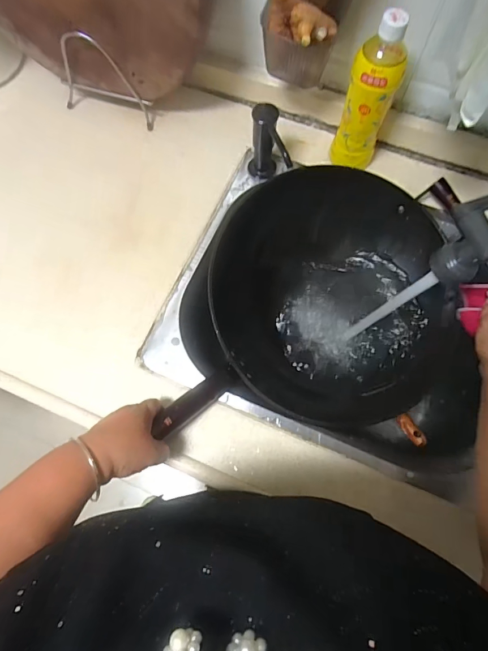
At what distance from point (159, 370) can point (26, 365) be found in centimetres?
17.8

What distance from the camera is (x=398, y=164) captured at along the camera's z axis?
640mm

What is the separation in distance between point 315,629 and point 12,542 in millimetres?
252

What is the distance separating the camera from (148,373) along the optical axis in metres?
0.524

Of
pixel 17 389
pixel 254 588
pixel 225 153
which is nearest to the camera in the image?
pixel 254 588

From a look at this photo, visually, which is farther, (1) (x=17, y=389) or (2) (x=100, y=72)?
(2) (x=100, y=72)

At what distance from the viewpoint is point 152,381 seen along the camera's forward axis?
1.708 ft

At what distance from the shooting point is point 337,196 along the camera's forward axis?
0.615m

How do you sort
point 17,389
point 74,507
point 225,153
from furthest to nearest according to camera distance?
point 225,153 > point 17,389 > point 74,507

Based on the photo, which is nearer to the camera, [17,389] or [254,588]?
[254,588]

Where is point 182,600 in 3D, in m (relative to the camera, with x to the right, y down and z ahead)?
(-0.032, 0.143, 0.203)

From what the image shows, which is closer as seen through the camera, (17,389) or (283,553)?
(283,553)

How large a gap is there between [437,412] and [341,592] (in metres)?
0.490

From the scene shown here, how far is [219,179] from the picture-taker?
639mm

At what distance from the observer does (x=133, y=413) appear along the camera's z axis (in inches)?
16.91

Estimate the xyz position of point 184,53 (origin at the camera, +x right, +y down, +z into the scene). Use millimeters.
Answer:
(-83, -381, 545)

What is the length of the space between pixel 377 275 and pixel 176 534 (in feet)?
1.751

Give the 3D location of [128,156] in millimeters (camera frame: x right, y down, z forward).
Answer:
(-194, -283, 652)

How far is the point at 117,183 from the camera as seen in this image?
632 millimetres

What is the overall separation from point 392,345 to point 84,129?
2.091 ft

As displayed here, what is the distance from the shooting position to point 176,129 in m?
0.675

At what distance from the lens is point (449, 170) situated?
0.627 metres

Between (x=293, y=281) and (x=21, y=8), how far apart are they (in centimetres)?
56.8
